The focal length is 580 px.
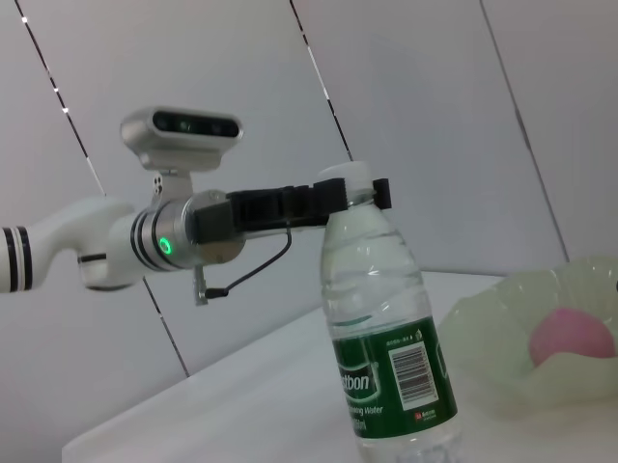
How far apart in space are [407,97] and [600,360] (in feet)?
1.679

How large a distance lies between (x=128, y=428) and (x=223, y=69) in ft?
1.822

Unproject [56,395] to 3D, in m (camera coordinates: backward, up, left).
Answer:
(-0.858, -0.237, 0.376)

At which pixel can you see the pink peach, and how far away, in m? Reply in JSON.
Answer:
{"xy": [572, 340], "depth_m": 0.471}

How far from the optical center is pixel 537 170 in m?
0.682

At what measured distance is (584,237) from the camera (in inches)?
26.02

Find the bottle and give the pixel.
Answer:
[382,328]

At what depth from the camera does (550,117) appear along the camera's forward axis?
2.073 feet

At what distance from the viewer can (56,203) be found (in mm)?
855

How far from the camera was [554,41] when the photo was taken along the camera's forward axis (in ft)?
1.935

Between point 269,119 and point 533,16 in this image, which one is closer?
point 533,16

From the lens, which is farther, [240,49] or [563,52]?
[240,49]

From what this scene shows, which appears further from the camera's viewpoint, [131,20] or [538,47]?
[131,20]

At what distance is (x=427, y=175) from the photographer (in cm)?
86.7

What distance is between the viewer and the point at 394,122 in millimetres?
885

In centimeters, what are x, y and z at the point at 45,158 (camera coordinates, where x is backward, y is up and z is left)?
(-84.8, 10.7, 38.8)

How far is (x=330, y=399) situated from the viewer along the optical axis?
0.635 meters

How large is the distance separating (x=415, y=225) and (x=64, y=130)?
0.554 metres

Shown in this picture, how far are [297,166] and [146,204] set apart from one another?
25.8 centimetres
